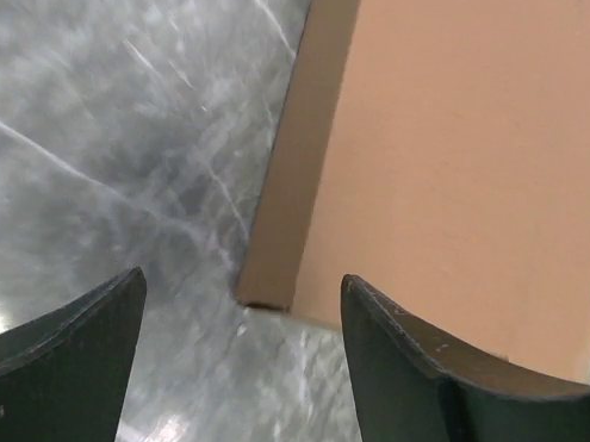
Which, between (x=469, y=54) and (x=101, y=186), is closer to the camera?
(x=101, y=186)

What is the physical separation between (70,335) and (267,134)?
6.97 inches

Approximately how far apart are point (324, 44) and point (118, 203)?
12.4 cm

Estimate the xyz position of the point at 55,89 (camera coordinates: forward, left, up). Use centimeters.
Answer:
(20.3, 10.8, 5.9)

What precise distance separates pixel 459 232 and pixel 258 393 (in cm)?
12.6

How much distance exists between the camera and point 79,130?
206 mm

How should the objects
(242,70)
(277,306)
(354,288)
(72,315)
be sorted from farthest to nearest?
(242,70) > (277,306) > (354,288) > (72,315)

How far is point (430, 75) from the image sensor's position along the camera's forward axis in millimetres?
219

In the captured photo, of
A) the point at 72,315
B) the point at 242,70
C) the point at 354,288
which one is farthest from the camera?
the point at 242,70

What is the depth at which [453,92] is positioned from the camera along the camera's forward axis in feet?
0.73

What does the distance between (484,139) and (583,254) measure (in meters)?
0.09

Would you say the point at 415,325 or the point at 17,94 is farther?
the point at 17,94

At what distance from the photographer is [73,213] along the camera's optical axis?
20.2 cm

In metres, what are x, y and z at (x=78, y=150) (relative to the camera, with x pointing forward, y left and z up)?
(0.205, 0.099, 0.032)

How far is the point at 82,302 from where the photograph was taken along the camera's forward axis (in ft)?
0.36

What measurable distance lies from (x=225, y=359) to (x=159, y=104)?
0.13 m

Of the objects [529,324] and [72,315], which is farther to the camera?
[529,324]

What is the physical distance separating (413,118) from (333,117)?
40 mm

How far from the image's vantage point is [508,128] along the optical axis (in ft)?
0.78

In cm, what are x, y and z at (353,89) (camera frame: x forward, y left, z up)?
(20.1, -2.5, 5.6)

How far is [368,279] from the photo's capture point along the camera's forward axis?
19.5 centimetres

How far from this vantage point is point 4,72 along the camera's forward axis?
19.4cm

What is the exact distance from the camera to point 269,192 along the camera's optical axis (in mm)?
233
